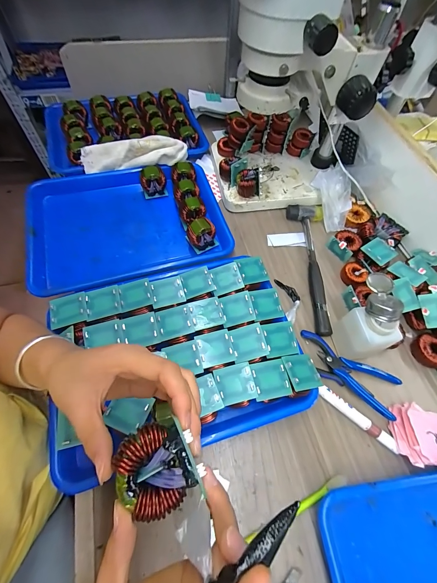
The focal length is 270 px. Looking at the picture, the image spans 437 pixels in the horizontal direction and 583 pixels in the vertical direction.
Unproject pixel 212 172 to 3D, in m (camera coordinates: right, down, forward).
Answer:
(-0.014, -0.265, 0.599)

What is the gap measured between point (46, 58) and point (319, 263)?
5.658 ft

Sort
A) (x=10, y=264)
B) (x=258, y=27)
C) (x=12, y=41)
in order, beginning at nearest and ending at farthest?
(x=258, y=27) → (x=12, y=41) → (x=10, y=264)

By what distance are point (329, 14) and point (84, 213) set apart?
49.2 cm

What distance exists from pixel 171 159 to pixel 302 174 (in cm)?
28.1

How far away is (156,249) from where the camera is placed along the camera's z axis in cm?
49.2

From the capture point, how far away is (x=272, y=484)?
0.322 m

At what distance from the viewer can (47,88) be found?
120.8 cm

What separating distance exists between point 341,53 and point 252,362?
18.21 inches

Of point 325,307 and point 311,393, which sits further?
point 325,307

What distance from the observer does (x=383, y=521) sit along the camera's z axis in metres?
0.314

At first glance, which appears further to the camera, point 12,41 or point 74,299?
point 12,41

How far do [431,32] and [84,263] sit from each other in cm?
72.0

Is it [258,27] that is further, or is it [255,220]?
[255,220]

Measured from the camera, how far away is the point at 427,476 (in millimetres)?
316

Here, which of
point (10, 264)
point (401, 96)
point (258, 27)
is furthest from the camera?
point (10, 264)

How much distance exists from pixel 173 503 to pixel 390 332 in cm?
31.2

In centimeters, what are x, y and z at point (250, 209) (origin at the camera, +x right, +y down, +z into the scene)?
(6.5, -16.6, 54.3)

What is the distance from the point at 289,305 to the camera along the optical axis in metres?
0.443

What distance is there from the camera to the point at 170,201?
54.3 centimetres

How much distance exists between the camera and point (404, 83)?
1.708 ft

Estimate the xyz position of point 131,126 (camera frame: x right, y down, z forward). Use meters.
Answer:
(-0.191, -0.361, 0.587)

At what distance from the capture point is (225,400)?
323 millimetres
